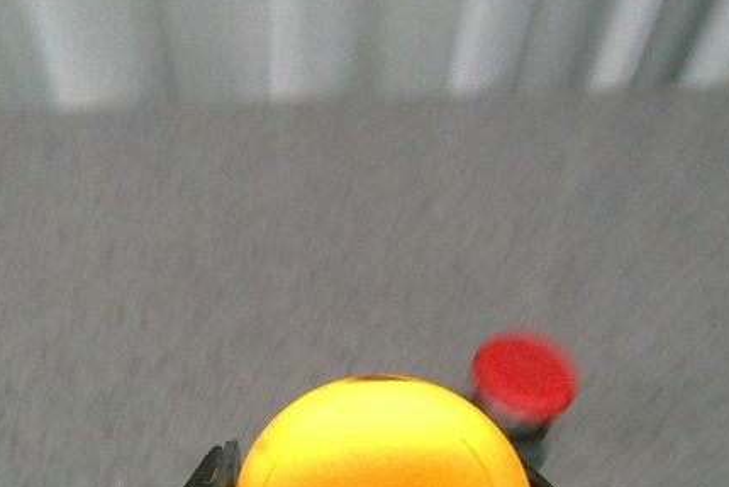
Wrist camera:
Before I do anything, I need to know how wide the red button at (521, 372) is. Report lengths in cm. Roughly is fine. Answer in JSON. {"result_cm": 4}
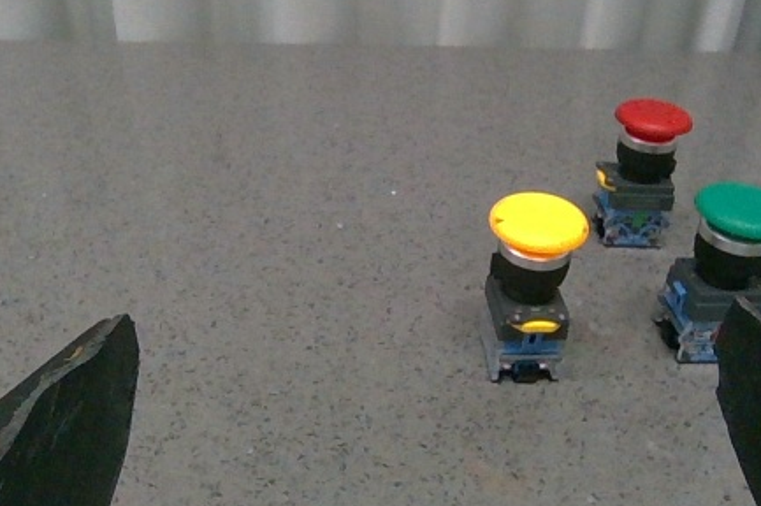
Before I do anything, I need to know how wide the yellow button at (540, 225) is. Report lengths in cm. Roughly is fine. Answer in JSON. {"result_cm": 4}
